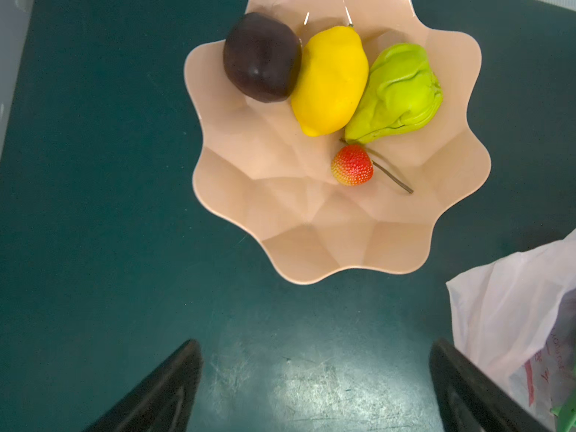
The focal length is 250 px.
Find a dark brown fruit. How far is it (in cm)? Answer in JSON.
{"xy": [262, 58], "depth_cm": 18.4}
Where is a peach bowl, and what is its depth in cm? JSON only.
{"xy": [310, 231], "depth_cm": 24.2}
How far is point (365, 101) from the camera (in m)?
0.218
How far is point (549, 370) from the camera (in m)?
0.268
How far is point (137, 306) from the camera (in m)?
0.254
